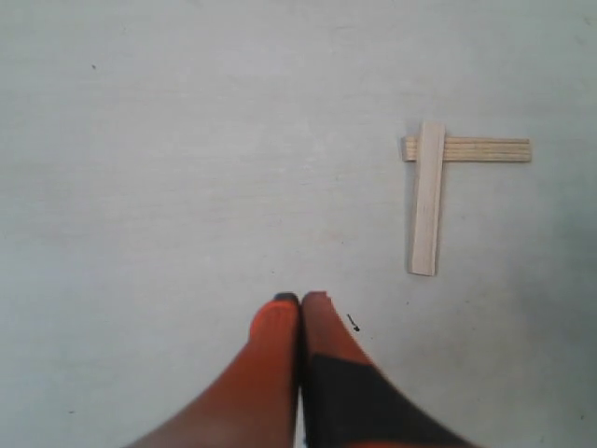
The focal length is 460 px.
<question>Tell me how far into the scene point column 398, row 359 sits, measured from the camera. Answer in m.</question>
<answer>0.317 m</answer>
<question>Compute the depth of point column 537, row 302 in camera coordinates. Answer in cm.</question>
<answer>36.4 cm</answer>
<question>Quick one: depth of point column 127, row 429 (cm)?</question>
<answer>25.6 cm</answer>
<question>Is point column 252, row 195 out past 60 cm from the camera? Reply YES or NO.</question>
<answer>NO</answer>
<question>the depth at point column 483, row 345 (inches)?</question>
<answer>13.4 in</answer>
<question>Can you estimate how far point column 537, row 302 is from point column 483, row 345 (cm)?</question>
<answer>6.3 cm</answer>
